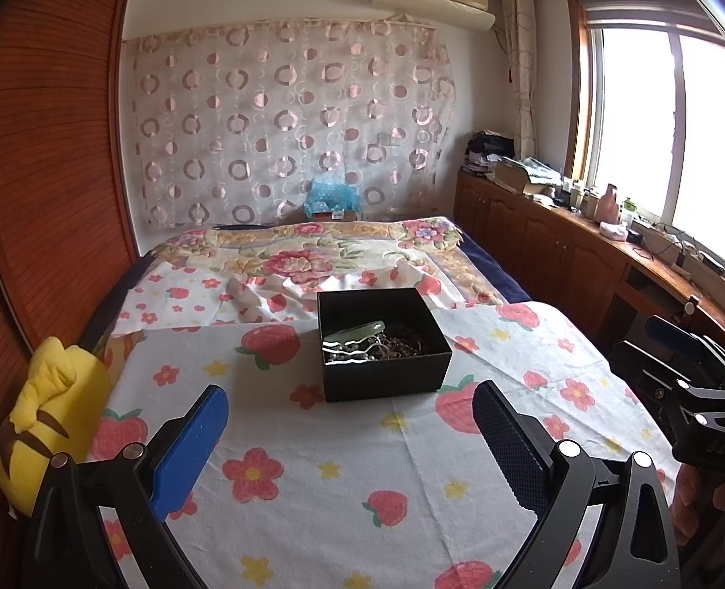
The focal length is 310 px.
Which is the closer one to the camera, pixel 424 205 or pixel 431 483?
pixel 431 483

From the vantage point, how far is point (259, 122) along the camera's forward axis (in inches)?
66.48

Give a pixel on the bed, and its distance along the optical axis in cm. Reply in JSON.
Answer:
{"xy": [302, 256], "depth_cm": 122.6}

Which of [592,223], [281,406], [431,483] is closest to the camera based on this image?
[431,483]

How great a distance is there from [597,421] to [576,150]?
6.441ft

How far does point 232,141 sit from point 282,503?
2.075 metres

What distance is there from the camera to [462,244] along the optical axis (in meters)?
1.393

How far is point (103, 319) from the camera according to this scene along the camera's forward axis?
26.22 inches

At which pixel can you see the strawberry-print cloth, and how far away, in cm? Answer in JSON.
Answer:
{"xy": [352, 484], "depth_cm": 22.4}

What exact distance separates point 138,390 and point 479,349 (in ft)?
1.430

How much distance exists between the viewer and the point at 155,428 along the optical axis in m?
0.241

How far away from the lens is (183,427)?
0.074 metres

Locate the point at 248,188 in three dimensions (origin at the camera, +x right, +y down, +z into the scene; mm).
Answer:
(-774, -734, 1903)

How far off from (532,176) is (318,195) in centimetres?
141.2

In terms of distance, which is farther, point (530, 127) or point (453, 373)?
point (530, 127)

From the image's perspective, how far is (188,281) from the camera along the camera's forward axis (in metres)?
0.942

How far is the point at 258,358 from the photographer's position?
1.141 feet

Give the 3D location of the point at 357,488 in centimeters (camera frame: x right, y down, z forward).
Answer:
(-0.3, 16.3, 22.1)

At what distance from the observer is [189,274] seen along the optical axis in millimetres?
986
